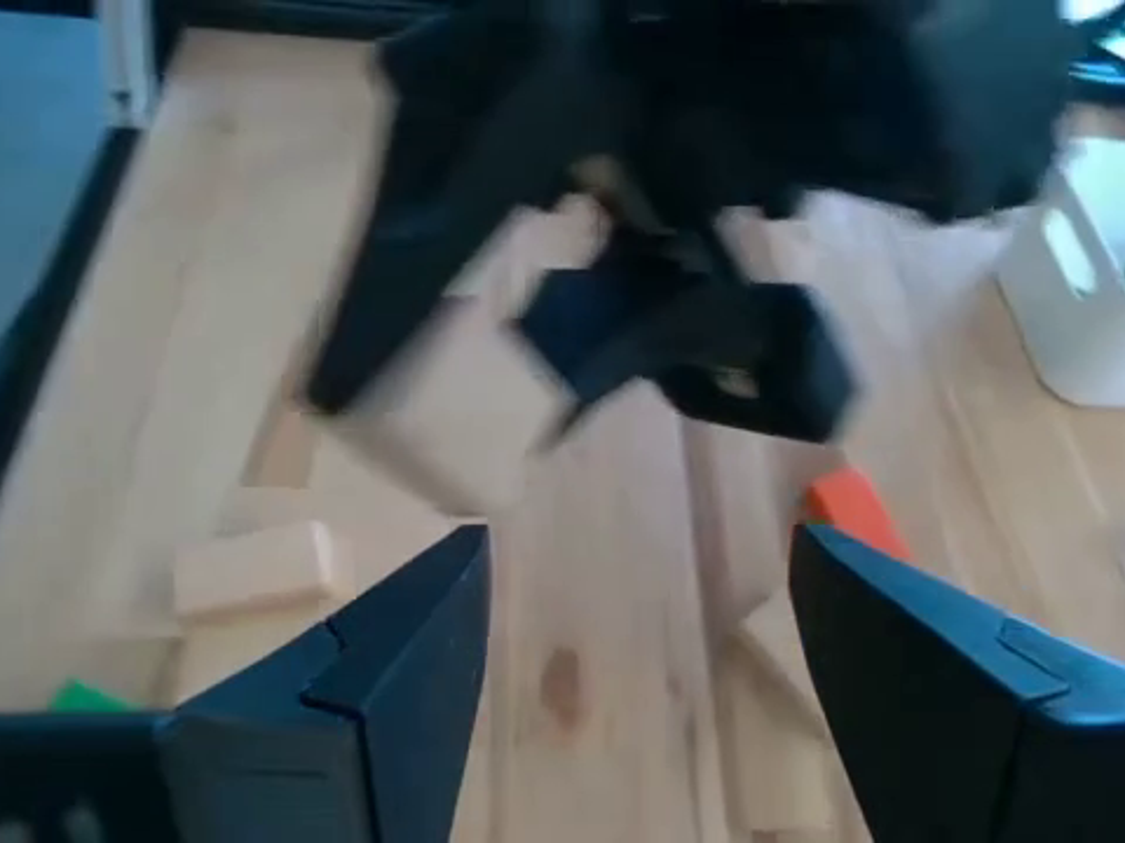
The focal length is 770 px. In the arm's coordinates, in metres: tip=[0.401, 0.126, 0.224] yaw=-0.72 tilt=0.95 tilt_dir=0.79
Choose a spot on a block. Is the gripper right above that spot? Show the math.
Block: at (263, 570)
Going straight down, the gripper lands at: (552, 791)
Error right in the image ~ -0.126 m
Error up in the image ~ 0.081 m
Image right, in the arm's axes = (cos(yaw), sin(yaw)) = (cos(-0.72), sin(-0.72)) = (0.752, -0.659)
Image up, in the arm's axes = (-sin(yaw), cos(yaw)) = (0.659, 0.752)
Move = error right * image right + error up * image up = -0.126 * (0.752, -0.659) + 0.081 * (0.659, 0.752) = (-0.041, 0.144) m
New position = tip + move = (0.401, 0.126) + (-0.041, 0.144) = (0.360, 0.270) m
Length of the move = sqrt((-0.041)**2 + 0.144**2) = 0.150 m
Lined up (within 0.02 m)? 0.150 >= 0.02, so no
